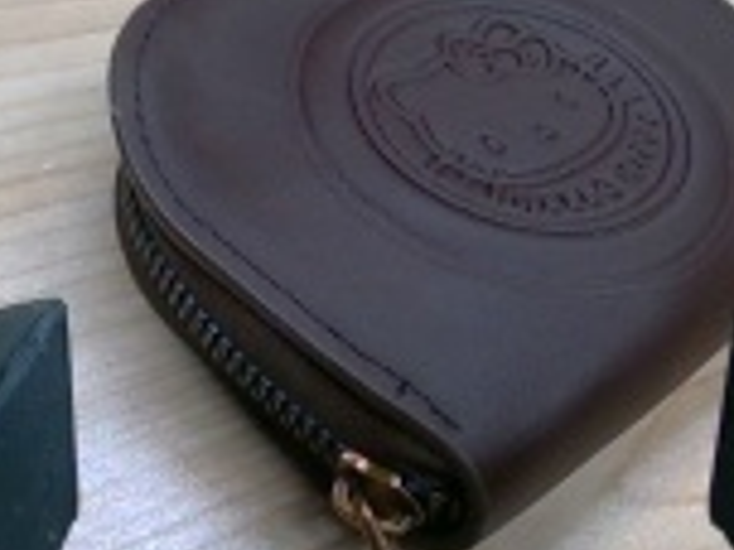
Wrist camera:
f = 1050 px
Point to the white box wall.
I don't see a white box wall.
Check: the surface at (x=567, y=26) nearer than 93 mm to camera? True or false?
False.
At which pixel can you see a brown zip pouch, and how far away, in mm?
(x=504, y=171), 141 mm
